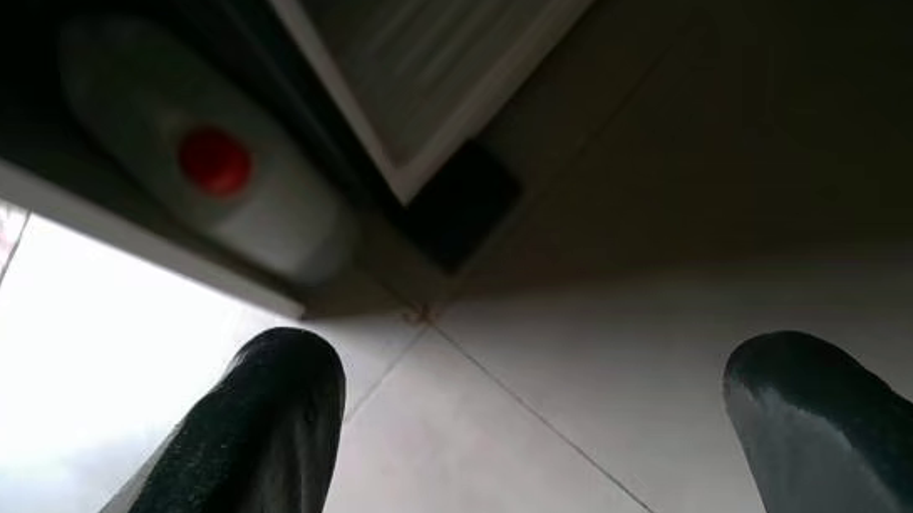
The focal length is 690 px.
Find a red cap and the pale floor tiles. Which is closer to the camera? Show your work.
Red cap: at (221, 175), depth ~ 46.7 cm
Pale floor tiles: at (490, 441), depth ~ 65.5 cm
Comparison: 46.7 < 65.5
Answer: red cap
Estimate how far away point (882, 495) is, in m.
0.065
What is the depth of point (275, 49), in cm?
36.0
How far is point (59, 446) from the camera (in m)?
0.709
